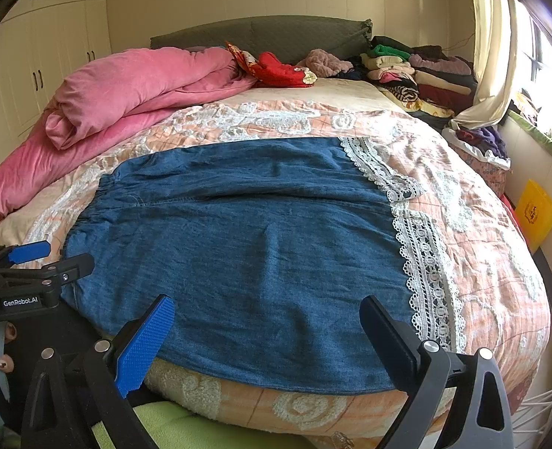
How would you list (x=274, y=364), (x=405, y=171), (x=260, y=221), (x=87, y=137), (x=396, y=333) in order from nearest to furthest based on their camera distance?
(x=396, y=333)
(x=274, y=364)
(x=260, y=221)
(x=405, y=171)
(x=87, y=137)

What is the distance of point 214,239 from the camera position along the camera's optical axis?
9.38 inches

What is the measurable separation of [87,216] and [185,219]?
172mm

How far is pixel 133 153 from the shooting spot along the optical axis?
1.371 feet

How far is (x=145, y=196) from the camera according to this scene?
0.285 m

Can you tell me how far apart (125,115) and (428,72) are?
1897 millimetres

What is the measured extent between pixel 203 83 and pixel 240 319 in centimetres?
94.9

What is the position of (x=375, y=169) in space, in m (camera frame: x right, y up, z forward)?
(0.163, 0.092, 0.343)

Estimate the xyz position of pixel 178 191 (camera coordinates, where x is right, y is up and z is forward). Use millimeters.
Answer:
(-130, 45, 283)

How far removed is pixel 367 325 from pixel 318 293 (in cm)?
9.7

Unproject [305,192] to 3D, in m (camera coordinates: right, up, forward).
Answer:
(0.035, 0.038, 0.272)

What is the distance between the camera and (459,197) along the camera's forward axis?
0.978ft

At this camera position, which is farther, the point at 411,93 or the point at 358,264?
the point at 411,93

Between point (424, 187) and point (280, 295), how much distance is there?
285 millimetres

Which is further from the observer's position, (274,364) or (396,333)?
(274,364)

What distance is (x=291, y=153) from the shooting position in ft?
1.172

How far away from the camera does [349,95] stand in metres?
0.899

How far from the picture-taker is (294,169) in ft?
1.098

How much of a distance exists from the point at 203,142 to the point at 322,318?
1.338 ft

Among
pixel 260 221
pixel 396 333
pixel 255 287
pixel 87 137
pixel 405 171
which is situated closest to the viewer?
pixel 396 333

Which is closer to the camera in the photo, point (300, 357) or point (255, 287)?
point (300, 357)

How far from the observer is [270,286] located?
19.8 centimetres

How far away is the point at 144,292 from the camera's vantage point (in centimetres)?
19.9
